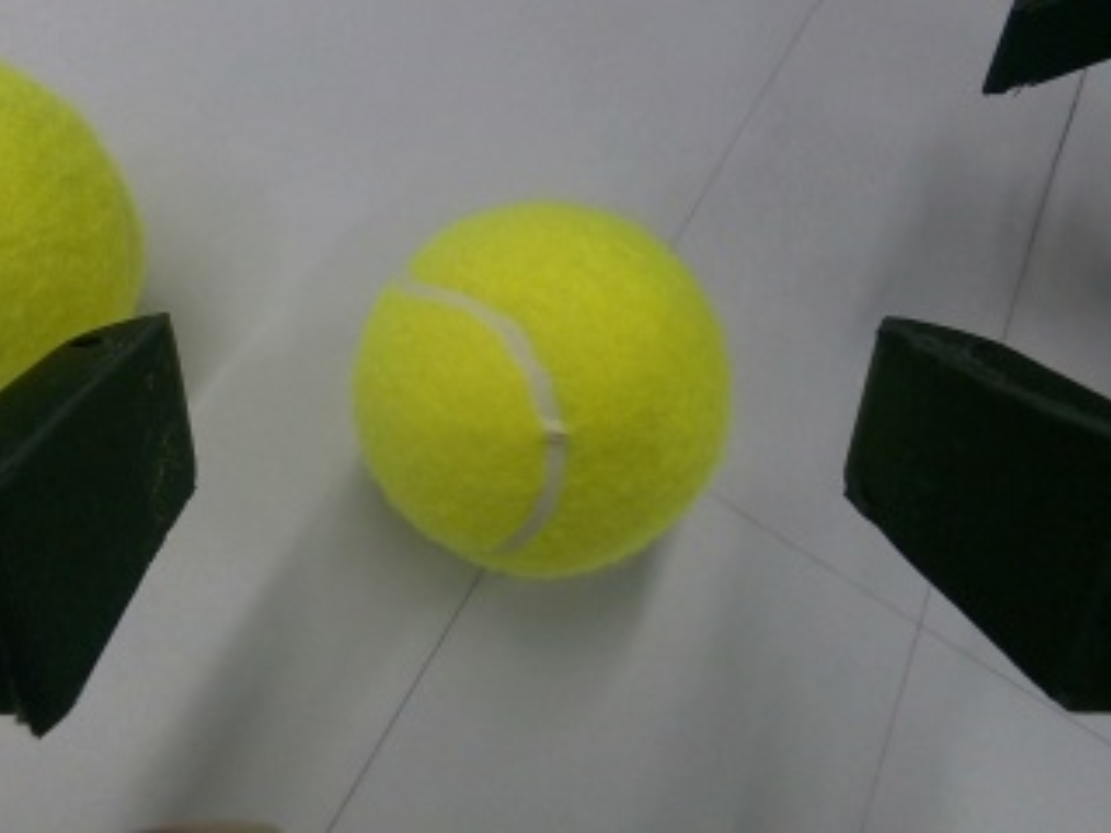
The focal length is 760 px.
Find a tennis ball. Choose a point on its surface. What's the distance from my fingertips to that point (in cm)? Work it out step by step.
Where the fingertips would meet: pixel (505, 384), depth ≈ 10.8 cm
Tennis ball: pixel (539, 366), depth ≈ 10.8 cm
Ahead = object depth - fingertip depth = 10.8 - 10.8 = 0.0 cm
Right of the fingertips ≈ 0.5 cm
Down from the fingertips ≈ -0.3 cm
Straight-line distance = √(ahead² + right² + down²) = √(0.0² + 0.5² + (-0.3)²) = 0.6 cm
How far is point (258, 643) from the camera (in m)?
0.14
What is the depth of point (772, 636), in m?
0.16
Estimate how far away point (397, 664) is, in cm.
14.8
